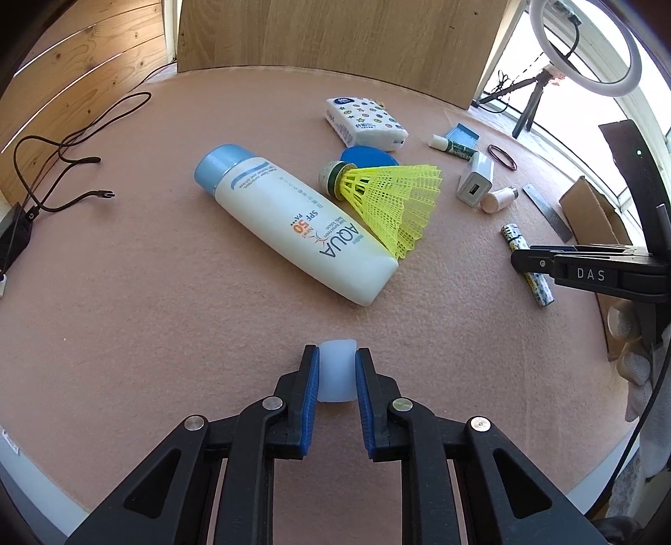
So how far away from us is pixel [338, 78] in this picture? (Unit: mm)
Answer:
About 311 mm from the camera.
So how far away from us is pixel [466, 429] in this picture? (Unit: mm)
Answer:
About 64 mm from the camera.
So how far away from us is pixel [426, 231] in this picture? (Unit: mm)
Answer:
About 183 mm from the camera.
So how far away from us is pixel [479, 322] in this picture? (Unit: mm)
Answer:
About 157 mm from the camera.
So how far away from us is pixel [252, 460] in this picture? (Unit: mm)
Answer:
About 51 mm from the camera.
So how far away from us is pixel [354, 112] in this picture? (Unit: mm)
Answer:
About 198 mm from the camera.
